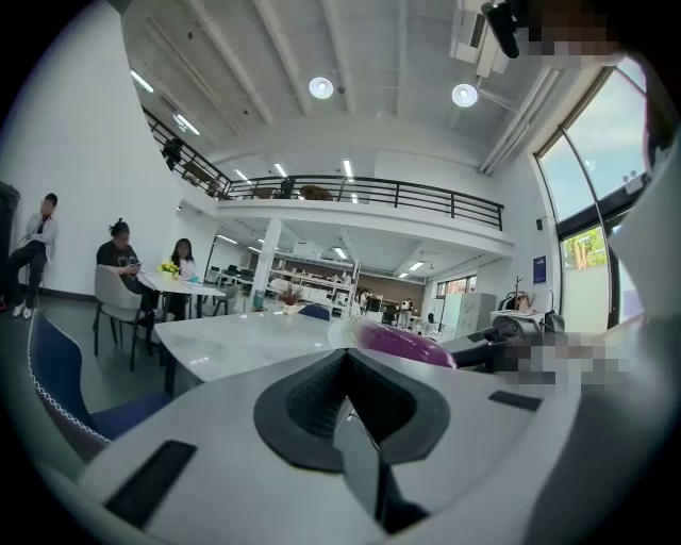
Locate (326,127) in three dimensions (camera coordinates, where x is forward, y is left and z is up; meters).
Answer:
(3.829, 0.516, 4.294)

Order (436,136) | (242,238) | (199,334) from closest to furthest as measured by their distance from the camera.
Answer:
(199,334), (436,136), (242,238)

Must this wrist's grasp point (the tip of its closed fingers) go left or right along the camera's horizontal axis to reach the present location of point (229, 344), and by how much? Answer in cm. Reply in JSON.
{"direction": "left", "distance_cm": 48.1}

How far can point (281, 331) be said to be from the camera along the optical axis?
899 mm

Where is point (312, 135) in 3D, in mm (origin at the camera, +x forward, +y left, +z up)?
(4123, 977, 4258)

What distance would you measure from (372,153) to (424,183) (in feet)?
6.942

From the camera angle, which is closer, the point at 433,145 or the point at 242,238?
the point at 433,145

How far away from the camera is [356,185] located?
364.0 cm

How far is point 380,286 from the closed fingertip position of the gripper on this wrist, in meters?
6.221

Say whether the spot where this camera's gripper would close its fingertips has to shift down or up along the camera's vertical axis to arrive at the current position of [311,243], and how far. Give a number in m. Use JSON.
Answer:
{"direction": "up", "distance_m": 0.668}

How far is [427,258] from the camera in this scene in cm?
486.8

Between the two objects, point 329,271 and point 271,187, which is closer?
point 271,187

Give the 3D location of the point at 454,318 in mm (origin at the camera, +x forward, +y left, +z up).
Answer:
(4411, -3540, -1519)

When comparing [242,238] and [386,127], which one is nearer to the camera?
[386,127]

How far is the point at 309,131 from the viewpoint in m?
4.025

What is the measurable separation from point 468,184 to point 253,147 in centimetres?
718.4

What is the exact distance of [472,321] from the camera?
3.136 m

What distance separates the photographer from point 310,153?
498.4 centimetres

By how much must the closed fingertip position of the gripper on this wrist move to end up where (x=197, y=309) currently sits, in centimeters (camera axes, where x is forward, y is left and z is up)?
(118.4, 150.6, -33.8)

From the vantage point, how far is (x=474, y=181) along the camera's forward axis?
3.389m

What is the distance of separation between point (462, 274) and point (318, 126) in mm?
6645

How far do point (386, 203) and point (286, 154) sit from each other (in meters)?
4.544

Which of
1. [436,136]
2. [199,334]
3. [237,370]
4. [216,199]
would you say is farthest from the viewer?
[216,199]

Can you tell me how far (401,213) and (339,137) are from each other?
3278 mm

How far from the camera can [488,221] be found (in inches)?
120.87

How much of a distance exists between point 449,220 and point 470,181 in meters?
1.972

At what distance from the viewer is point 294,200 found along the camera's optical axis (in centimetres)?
351.0
